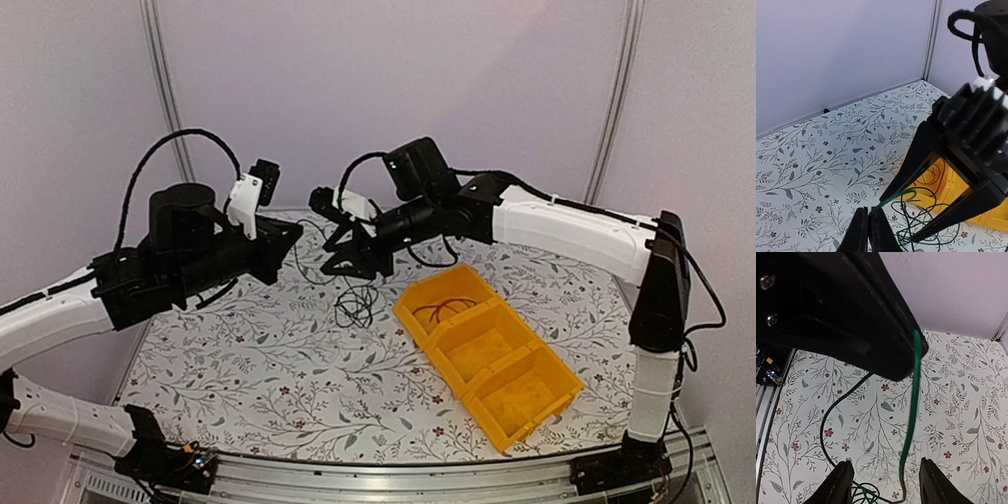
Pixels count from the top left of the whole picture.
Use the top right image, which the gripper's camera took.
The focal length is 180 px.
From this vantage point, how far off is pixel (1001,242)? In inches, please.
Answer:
About 12.4 in
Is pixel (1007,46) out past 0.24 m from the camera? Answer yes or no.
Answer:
No
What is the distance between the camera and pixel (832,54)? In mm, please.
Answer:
About 555 mm
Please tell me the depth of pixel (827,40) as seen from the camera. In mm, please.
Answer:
About 513 mm
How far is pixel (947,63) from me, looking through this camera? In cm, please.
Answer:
About 80.3 cm
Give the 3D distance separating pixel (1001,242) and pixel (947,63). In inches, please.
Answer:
About 30.2 in
